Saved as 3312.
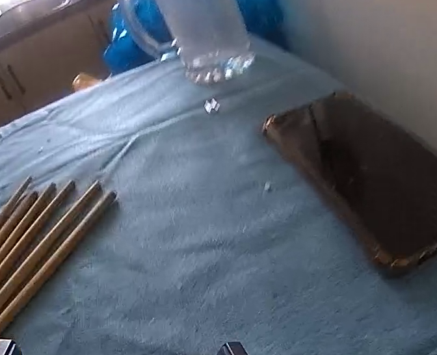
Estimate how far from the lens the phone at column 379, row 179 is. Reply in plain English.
Roughly 21.5 cm from the viewpoint.
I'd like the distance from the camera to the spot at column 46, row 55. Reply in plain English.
I'd say 131.0 cm.
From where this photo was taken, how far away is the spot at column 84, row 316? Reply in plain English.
Around 19.1 cm.
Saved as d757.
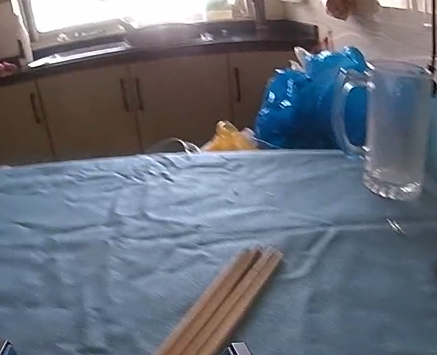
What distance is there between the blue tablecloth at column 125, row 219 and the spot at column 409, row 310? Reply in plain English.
Roughly 29.8 cm in a straight line.
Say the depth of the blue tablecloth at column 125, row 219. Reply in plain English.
Close to 42.1 cm.
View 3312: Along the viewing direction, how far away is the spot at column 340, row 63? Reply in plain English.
About 54.9 cm from the camera.
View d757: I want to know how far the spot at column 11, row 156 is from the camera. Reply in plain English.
It's 155.7 cm away.
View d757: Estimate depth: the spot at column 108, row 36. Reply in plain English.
188.2 cm from the camera.
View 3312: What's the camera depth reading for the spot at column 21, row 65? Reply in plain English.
Roughly 129.3 cm.
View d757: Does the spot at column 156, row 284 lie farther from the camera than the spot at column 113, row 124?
no
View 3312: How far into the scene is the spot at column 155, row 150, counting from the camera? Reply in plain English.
About 32.0 cm.
